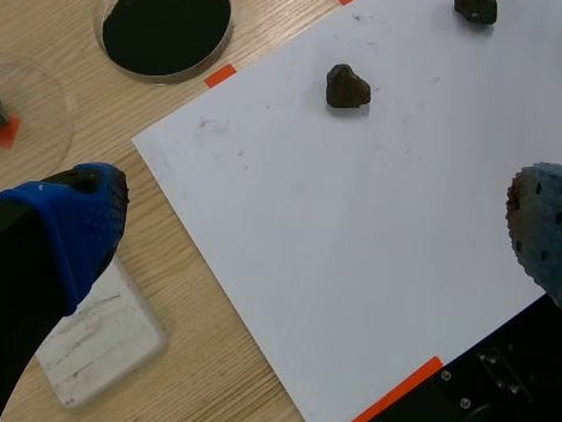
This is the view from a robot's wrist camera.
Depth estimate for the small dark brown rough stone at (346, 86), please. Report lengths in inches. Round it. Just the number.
11
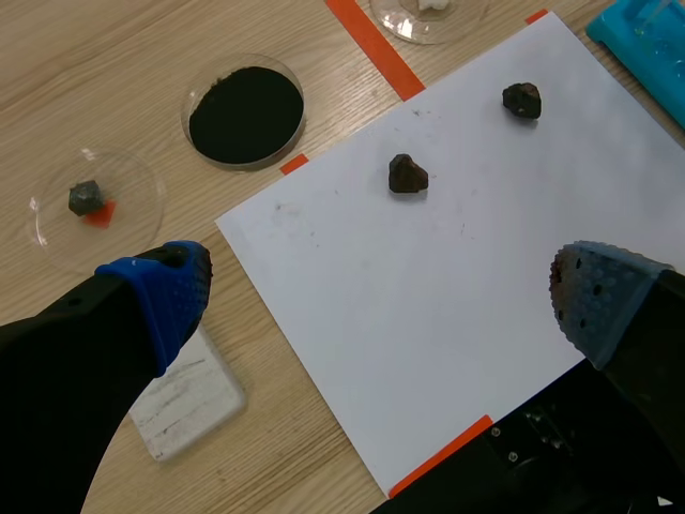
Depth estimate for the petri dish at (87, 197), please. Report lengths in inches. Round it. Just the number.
11
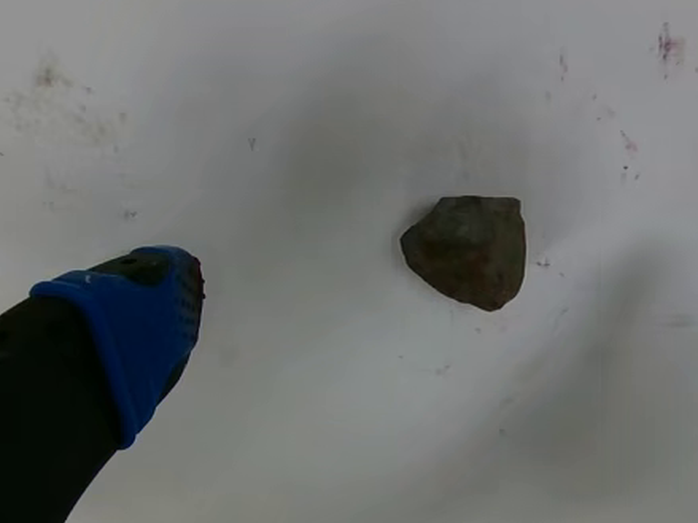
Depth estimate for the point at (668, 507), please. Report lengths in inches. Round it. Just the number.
7
